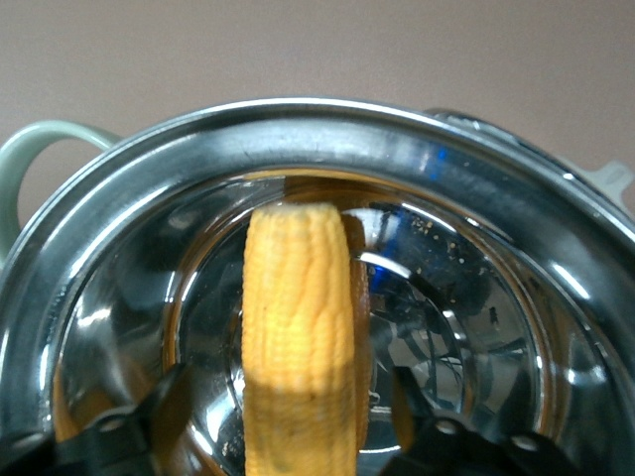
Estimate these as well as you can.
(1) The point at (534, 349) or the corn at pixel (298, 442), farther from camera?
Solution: Farther: the point at (534, 349)
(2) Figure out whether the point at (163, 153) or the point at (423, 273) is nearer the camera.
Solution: It looks like the point at (163, 153) is nearer.
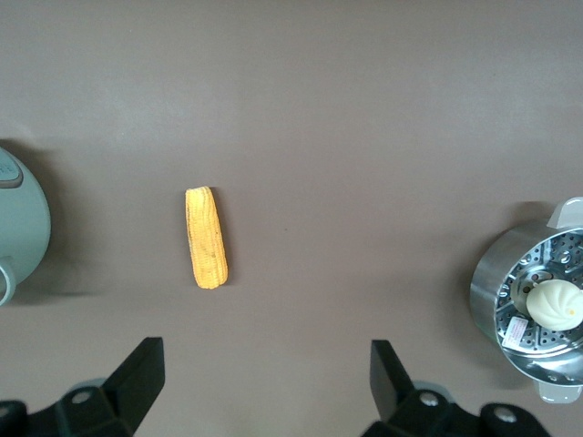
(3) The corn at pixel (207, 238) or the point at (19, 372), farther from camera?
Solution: Farther: the point at (19, 372)
